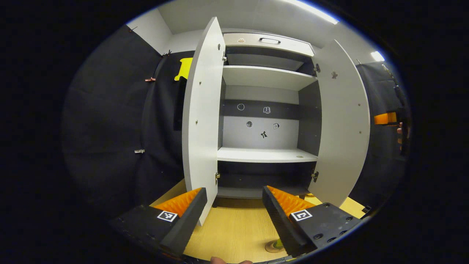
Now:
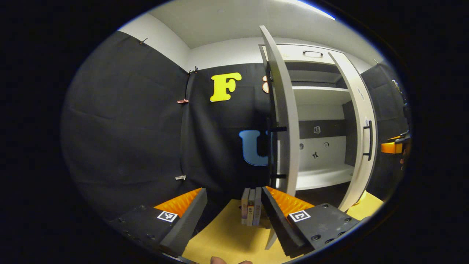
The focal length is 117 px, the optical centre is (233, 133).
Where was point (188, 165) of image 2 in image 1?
[147, 139]
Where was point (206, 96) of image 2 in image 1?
[171, 76]
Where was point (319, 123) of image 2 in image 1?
[270, 104]
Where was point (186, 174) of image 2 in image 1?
[145, 148]
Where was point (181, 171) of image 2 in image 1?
[141, 145]
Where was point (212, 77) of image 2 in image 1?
[181, 60]
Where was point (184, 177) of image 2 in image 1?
[143, 151]
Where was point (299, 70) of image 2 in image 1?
[255, 54]
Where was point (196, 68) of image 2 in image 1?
[169, 51]
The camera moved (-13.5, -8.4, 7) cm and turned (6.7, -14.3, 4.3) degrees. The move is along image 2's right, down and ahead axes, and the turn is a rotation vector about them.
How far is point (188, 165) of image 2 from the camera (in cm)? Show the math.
Same point in image 1: (147, 139)
Lens distortion: too large to triangulate
Estimated depth ≈ 88.4 cm
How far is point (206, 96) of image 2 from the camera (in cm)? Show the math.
Same point in image 1: (171, 76)
Lens distortion: too large to triangulate
Estimated depth ≈ 96.6 cm
